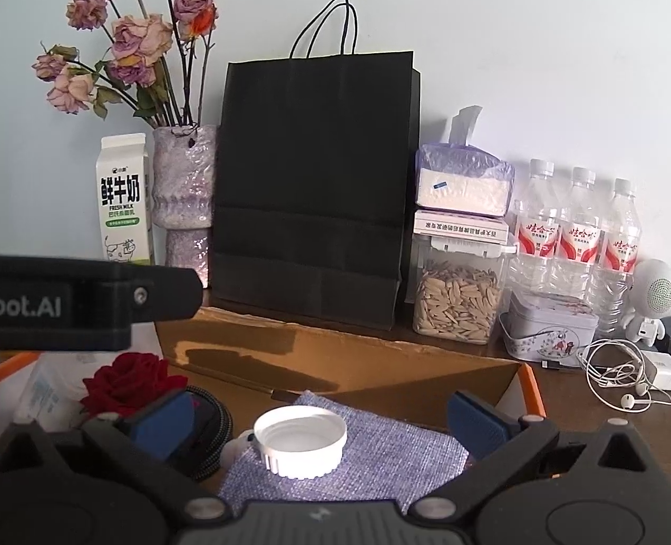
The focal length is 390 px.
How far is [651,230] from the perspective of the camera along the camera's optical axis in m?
0.43

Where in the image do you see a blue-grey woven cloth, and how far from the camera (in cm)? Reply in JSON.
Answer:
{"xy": [374, 464], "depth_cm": 15.8}

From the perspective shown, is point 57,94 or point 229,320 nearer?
point 229,320

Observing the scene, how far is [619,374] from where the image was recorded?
35.2cm

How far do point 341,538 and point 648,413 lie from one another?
1.378ft

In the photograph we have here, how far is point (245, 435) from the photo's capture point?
0.21 metres

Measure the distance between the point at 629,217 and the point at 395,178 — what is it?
0.32 metres

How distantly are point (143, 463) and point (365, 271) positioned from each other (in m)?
0.41

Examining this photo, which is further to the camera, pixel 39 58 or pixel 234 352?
pixel 39 58

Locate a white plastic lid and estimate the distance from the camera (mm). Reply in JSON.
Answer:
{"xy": [300, 440], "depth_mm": 159}

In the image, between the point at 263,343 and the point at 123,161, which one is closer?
the point at 263,343

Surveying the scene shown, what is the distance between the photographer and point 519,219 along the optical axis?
454 millimetres

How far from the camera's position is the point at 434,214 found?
38.2 cm

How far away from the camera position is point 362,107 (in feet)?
1.37

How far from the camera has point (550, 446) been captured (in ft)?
0.24

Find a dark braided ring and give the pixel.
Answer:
[216,443]

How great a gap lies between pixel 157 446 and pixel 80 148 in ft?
2.82

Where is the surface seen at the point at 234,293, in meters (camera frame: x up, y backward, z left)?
(-0.028, -0.524, 0.137)

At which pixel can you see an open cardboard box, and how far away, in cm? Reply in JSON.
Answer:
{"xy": [374, 358], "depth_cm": 28.3}

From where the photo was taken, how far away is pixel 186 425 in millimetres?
110

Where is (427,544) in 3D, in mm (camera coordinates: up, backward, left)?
(-38, -44, -13)
